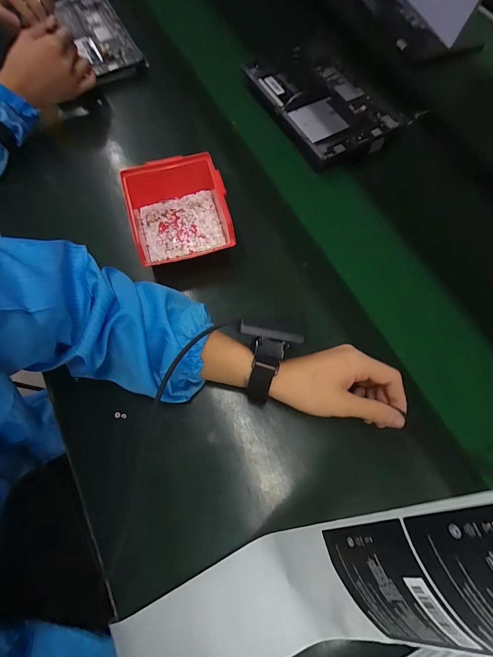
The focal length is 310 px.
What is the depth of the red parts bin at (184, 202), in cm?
42.2
